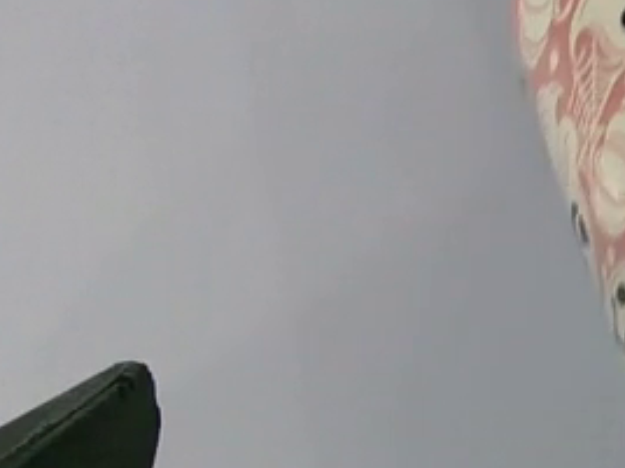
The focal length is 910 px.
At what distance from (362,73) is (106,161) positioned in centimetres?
21.4

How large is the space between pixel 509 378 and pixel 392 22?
289 millimetres

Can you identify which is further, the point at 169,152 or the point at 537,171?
the point at 169,152

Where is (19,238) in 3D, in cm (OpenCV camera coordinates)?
(-23.1, 0.4, 75.0)

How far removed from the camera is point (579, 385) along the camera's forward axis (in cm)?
68.1

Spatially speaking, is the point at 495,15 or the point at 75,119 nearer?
the point at 495,15

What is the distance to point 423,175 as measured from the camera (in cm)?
69.9

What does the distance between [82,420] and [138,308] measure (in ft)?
2.035

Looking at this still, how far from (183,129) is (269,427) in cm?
24.3

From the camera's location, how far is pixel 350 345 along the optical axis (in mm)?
707

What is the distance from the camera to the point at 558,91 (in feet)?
0.538

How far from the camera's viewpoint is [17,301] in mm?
750

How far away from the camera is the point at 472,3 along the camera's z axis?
2.279 feet

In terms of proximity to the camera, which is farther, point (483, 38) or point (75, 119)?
point (75, 119)

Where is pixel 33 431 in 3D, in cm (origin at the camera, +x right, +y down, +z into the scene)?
(-3.4, 2.4, 11.5)

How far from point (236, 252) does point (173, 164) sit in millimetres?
85

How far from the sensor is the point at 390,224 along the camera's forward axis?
703 mm

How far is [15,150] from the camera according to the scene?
752 mm

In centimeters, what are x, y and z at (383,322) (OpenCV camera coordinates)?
(5.6, 6.9, 70.3)

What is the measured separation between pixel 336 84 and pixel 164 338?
240 mm

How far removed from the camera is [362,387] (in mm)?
705
